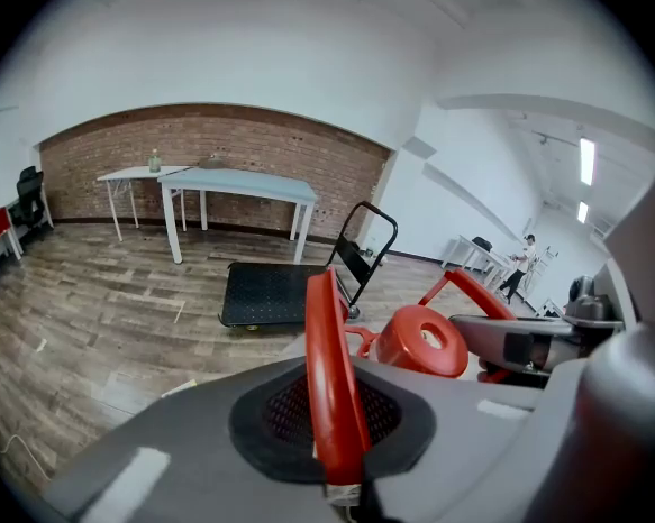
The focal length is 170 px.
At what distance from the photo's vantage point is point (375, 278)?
1956 millimetres

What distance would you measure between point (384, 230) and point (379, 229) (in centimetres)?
8.9

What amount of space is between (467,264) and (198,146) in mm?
5446

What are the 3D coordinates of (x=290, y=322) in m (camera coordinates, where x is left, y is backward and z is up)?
(0.216, -0.934, -0.358)

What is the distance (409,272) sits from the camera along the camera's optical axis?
2.388 metres

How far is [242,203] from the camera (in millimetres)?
1796

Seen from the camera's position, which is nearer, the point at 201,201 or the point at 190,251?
the point at 190,251

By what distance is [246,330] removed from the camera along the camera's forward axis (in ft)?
3.163

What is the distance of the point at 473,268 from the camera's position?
3717 millimetres

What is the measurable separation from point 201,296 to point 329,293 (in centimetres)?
134.3

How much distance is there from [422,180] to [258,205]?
2225mm

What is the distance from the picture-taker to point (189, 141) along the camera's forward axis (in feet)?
4.136

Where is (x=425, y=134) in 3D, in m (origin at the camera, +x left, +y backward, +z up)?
(-1.060, -1.462, 1.398)

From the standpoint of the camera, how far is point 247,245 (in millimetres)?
1777

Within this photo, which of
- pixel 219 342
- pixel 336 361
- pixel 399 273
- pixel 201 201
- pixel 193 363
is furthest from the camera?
pixel 399 273

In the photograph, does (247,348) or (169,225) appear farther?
(169,225)

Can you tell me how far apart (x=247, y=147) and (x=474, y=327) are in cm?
209.6

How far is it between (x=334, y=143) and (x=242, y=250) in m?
1.545

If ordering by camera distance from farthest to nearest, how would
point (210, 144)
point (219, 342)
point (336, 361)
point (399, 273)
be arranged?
1. point (399, 273)
2. point (210, 144)
3. point (219, 342)
4. point (336, 361)

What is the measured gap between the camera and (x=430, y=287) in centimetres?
219.0

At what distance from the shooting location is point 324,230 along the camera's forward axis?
2258mm

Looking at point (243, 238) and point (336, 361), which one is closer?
point (336, 361)

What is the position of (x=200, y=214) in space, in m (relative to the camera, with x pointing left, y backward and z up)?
(1.514, -1.712, 0.579)
